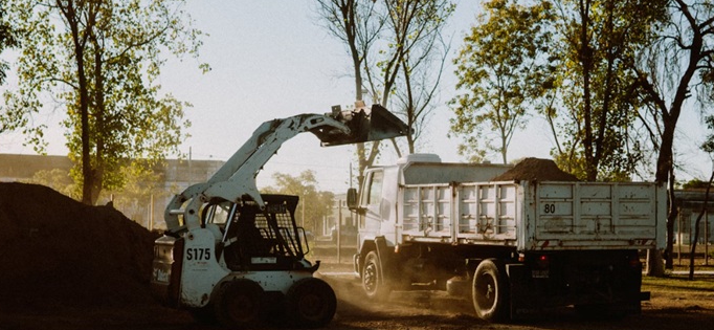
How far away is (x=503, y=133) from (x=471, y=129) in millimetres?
1270

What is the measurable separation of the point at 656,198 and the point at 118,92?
859 inches

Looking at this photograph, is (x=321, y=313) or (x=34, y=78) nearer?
(x=321, y=313)

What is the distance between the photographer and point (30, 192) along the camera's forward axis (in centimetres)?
2209

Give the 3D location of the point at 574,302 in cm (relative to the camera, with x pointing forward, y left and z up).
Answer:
(1549, -369, -233)

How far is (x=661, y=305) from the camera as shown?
1973 cm

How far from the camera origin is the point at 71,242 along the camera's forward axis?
21254 millimetres

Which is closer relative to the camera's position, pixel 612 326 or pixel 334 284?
pixel 612 326

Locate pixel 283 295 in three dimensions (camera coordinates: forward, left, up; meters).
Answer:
(15.46, 1.23, -2.19)

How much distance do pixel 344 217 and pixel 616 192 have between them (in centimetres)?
6190

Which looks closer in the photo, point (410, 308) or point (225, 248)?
point (225, 248)

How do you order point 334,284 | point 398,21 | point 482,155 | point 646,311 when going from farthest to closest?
point 482,155 → point 398,21 → point 334,284 → point 646,311

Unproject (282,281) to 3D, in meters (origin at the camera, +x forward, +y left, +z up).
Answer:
(15.52, 1.26, -1.96)

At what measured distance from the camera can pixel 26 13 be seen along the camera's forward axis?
103 feet

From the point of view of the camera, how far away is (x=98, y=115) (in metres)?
31.9

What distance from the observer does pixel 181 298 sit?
14.6m

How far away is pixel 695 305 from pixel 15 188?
51.8ft

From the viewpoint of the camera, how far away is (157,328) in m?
15.8

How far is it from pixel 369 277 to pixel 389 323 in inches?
183

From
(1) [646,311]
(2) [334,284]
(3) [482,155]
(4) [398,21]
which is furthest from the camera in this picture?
(3) [482,155]

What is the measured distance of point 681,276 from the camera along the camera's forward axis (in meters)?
31.0

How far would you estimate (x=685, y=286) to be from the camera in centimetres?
2562

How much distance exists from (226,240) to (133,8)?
19731mm
